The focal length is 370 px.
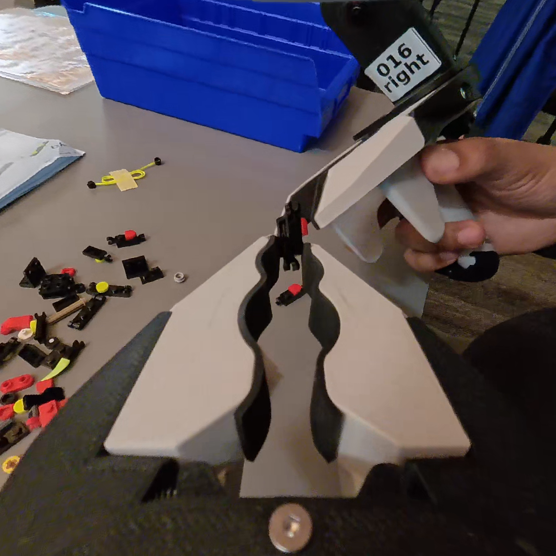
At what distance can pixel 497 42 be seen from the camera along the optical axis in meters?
1.337

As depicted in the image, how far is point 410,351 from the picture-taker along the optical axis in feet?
0.269

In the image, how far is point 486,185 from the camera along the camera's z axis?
200 millimetres

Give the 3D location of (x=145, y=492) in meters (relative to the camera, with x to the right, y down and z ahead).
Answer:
(-0.020, 0.034, 0.059)

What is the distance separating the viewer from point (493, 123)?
4.564 feet

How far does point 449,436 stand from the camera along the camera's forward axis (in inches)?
2.53

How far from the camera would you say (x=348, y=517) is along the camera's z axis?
0.166 ft

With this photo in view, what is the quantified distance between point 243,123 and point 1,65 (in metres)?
0.347

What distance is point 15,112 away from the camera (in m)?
0.427

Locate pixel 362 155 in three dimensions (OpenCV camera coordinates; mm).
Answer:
(36, -51, 150)

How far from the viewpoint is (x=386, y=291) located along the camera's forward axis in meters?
0.288

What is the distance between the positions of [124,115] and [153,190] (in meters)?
0.152

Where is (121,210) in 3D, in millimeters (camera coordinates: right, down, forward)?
(-135, -60, 330)

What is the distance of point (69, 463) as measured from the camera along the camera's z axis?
0.063 m

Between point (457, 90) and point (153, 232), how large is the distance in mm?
245

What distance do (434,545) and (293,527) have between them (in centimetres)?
1.9
